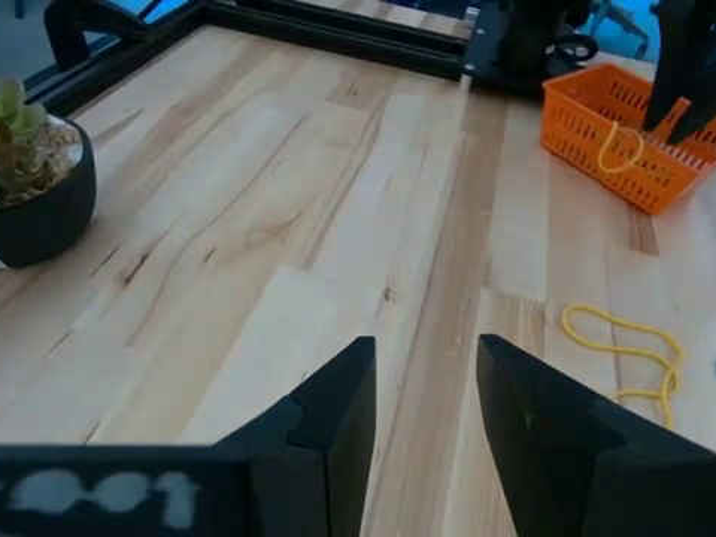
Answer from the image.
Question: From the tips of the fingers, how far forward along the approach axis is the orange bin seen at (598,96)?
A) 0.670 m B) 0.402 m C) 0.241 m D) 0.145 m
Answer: B

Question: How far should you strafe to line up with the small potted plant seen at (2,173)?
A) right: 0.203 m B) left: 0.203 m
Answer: B

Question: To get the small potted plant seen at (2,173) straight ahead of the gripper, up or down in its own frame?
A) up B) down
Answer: A

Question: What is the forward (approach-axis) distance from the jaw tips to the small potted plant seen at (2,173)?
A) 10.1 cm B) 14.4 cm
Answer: B

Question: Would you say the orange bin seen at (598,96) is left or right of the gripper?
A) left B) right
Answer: B

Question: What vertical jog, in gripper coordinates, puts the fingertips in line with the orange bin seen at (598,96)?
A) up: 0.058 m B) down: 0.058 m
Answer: A

